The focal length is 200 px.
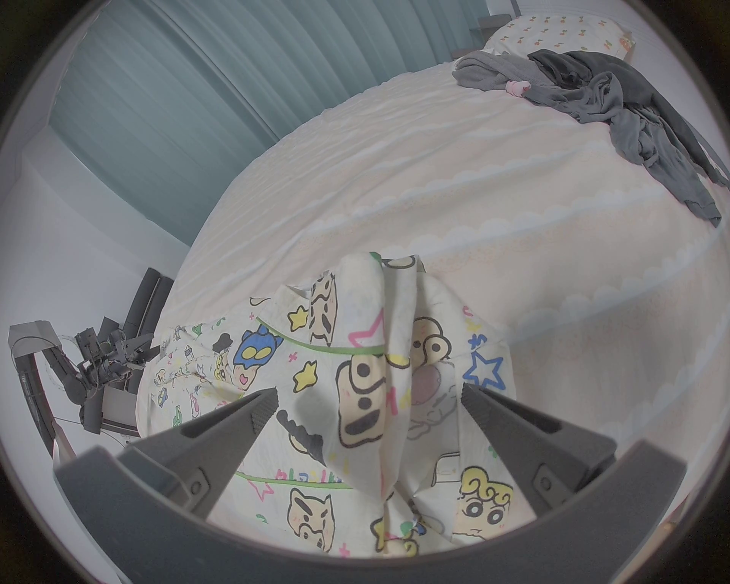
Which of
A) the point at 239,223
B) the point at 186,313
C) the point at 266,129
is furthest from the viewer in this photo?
the point at 266,129

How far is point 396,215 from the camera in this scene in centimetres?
17.8

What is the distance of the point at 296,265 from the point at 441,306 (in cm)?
16.4

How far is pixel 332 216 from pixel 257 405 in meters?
0.204

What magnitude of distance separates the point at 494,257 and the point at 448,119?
270 mm

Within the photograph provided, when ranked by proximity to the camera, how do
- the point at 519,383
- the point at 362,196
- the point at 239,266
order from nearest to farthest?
the point at 519,383 → the point at 362,196 → the point at 239,266

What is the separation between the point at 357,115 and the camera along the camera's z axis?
0.444 meters

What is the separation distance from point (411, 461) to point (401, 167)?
0.275m

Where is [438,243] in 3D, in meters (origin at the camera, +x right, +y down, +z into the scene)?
(0.057, -0.038, 0.143)

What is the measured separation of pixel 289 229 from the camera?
26.9cm

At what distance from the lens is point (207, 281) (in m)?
0.364

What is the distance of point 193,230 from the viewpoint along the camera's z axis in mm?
1717

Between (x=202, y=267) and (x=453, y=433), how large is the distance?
2.040 feet

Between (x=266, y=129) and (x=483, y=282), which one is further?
(x=266, y=129)

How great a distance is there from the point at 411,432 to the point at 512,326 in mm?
85

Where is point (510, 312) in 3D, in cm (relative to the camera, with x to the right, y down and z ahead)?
(8.8, 1.2, 10.2)

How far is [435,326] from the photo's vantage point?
108 millimetres

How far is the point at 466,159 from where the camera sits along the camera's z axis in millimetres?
171

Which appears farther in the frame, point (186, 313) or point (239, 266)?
point (186, 313)

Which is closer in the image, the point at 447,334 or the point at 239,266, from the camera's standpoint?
the point at 447,334

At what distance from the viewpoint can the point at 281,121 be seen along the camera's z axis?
0.999 metres

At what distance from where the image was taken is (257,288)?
0.772 feet

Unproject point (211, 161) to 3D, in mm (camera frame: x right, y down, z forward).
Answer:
(-1231, -1057, 1136)
